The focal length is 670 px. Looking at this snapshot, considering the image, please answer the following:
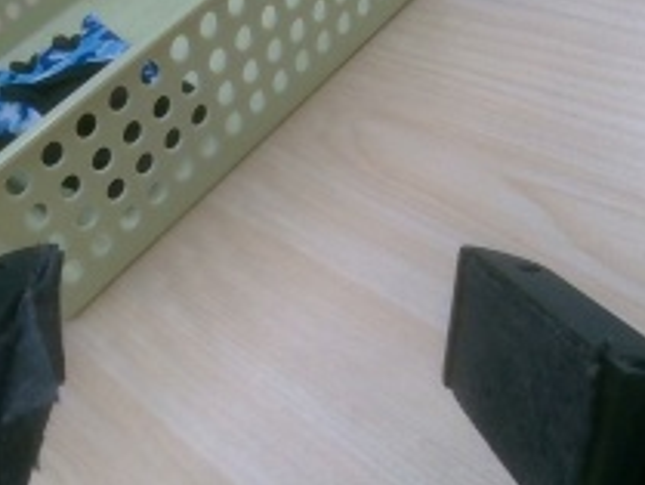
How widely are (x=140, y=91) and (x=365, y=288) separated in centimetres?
10.4

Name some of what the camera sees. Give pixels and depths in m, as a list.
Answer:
- basket [220, 72]: 0.251 m

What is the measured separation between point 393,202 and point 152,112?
9.7 cm

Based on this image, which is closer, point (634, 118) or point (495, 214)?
point (495, 214)

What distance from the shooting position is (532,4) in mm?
329

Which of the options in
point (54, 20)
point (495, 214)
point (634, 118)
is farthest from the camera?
point (54, 20)

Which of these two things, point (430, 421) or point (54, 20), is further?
point (54, 20)

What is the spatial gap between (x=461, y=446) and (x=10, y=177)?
15.8cm

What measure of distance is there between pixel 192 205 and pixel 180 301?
4.5 centimetres

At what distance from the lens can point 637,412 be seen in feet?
0.247

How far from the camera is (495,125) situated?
283mm

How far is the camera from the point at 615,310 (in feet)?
0.741

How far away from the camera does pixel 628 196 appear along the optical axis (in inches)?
9.96

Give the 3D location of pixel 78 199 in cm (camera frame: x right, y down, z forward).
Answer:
(-8.4, -1.5, 22.0)

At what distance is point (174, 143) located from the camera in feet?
0.825

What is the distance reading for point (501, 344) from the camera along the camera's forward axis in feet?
0.309

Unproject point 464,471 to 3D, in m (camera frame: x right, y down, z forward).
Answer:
(0.038, 0.064, 0.198)

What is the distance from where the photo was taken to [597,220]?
24.8 centimetres
